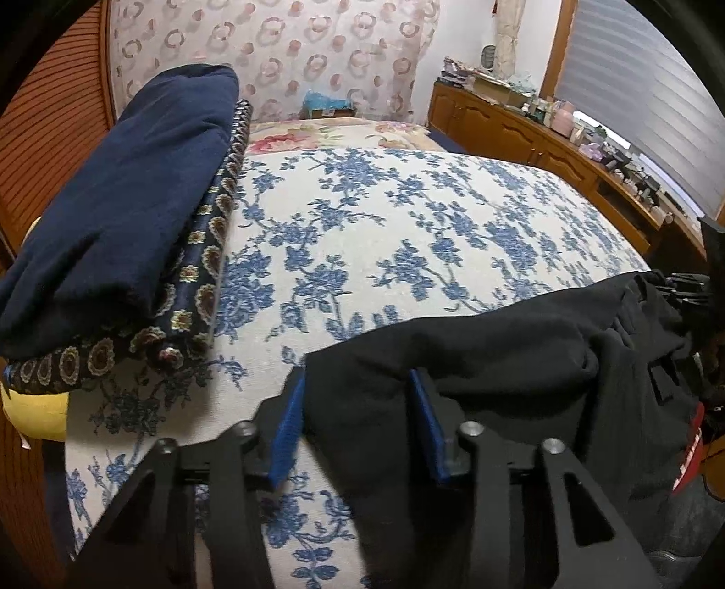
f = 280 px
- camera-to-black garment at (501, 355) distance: 12.4 cm
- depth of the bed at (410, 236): 20.7 cm
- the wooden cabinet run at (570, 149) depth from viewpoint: 98.7 cm
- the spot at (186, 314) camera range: 8.3 cm
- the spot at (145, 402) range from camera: 9.8 cm
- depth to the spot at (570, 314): 15.1 cm
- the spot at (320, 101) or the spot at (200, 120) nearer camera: the spot at (200, 120)
